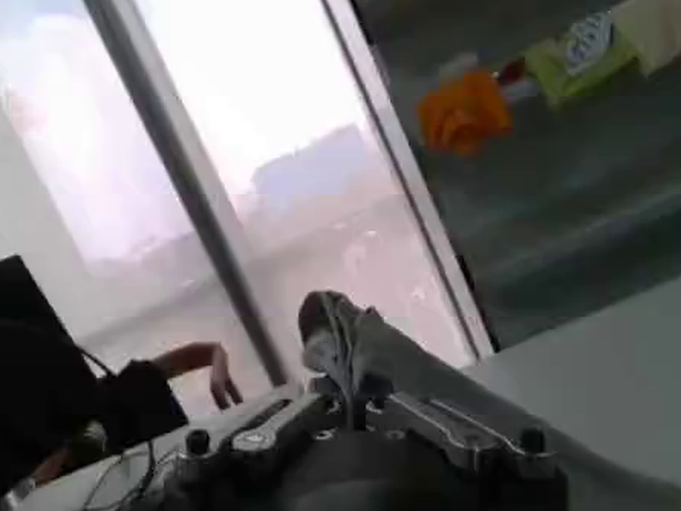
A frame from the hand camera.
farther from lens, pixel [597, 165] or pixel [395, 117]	pixel [597, 165]
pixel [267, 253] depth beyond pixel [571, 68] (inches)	28.1
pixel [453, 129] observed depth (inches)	43.7
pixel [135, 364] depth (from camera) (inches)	67.3
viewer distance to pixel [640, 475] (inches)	15.3
